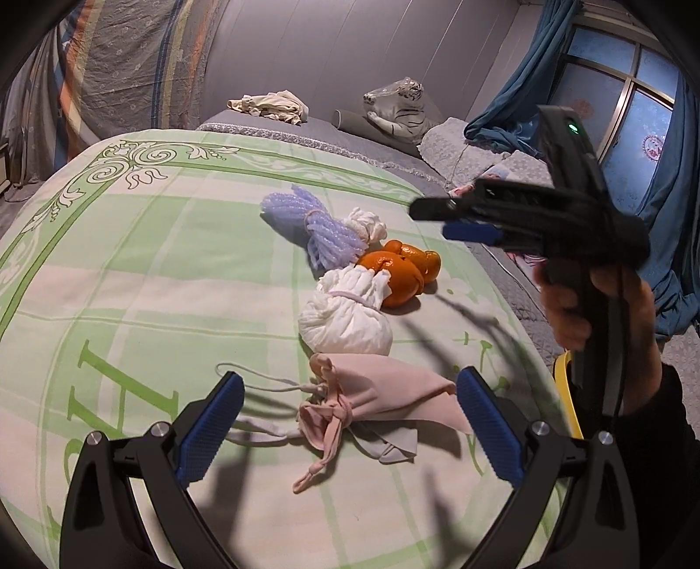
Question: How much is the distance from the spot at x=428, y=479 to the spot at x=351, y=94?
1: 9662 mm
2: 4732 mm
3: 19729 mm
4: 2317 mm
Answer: 4

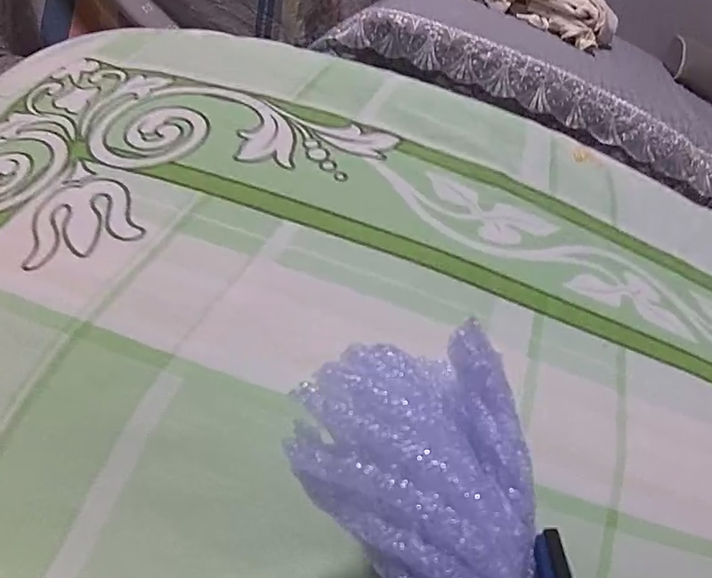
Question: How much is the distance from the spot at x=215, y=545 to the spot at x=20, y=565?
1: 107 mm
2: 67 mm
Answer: 2

